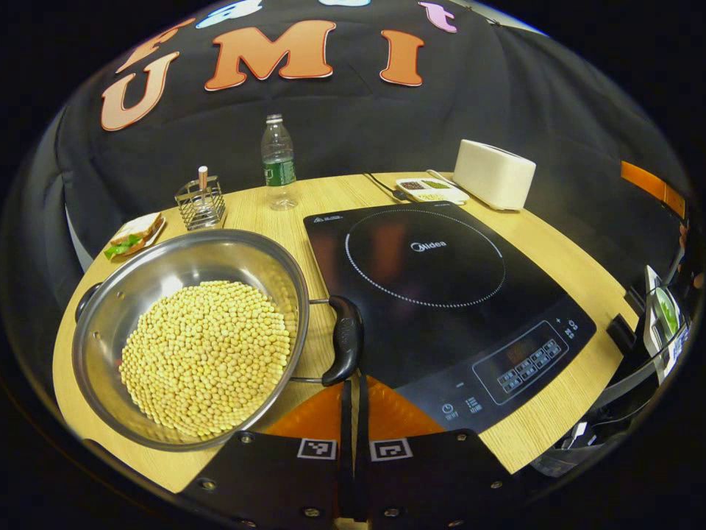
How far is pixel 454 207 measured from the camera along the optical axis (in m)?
0.363

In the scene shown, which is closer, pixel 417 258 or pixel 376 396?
pixel 376 396

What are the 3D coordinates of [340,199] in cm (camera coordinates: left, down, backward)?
(2.8, -17.3, -52.6)

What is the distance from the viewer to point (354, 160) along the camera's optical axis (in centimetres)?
72.0

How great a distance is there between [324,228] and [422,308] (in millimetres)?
174

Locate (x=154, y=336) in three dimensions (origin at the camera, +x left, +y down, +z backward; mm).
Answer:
(223, 89, -181)

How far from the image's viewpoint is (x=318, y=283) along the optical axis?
0.939 ft

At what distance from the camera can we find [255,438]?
2.32 inches

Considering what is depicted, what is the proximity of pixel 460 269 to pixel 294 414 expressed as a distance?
0.221m

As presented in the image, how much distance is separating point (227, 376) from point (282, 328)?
7.7cm

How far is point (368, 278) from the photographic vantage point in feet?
0.742

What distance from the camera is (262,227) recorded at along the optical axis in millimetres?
421

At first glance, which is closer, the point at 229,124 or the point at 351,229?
the point at 351,229

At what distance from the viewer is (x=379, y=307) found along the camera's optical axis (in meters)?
0.198

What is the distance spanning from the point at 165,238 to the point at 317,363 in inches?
18.13

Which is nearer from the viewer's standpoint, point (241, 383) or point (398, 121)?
point (241, 383)

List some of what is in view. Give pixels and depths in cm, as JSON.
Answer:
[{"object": "worktop", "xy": [540, 250], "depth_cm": 35.6}, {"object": "pot", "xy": [191, 335], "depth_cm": 19.6}, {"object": "induction cooktop", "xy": [445, 309], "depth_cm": 19.4}]

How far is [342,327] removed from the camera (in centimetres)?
16.1
